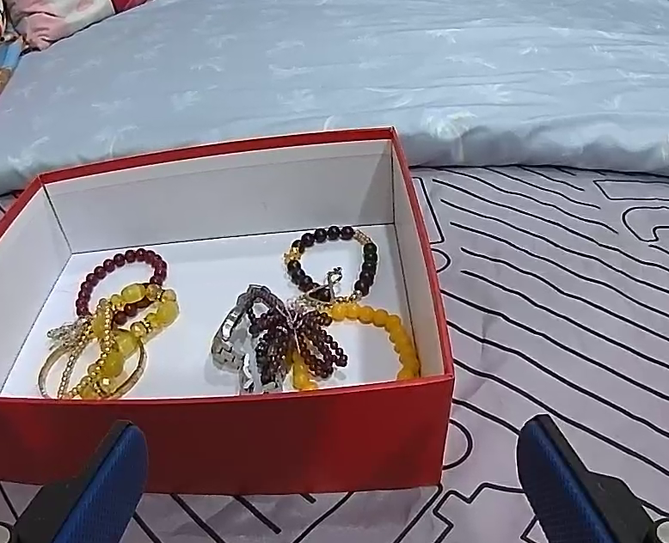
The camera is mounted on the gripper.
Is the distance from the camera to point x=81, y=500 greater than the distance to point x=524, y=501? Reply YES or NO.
NO
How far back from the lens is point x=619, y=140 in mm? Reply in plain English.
I'd say 347 millimeters.
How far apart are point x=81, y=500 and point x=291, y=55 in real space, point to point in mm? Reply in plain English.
Best guess: 509 millimeters.
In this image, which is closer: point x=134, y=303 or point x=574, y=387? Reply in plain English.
Point x=574, y=387 is nearer.
